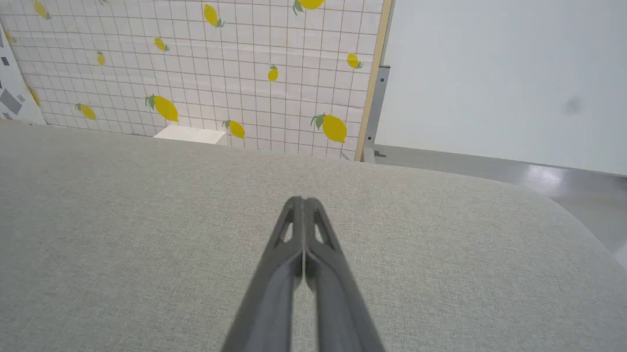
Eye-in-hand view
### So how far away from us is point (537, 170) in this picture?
Close to 1133 millimetres.

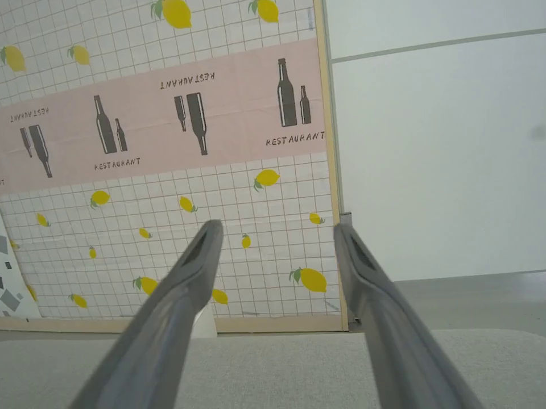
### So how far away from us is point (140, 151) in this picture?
Close to 899 millimetres.

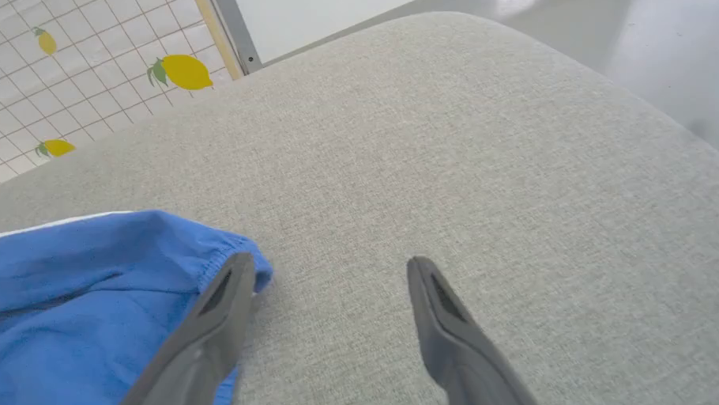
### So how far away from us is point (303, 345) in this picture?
Close to 179 millimetres.

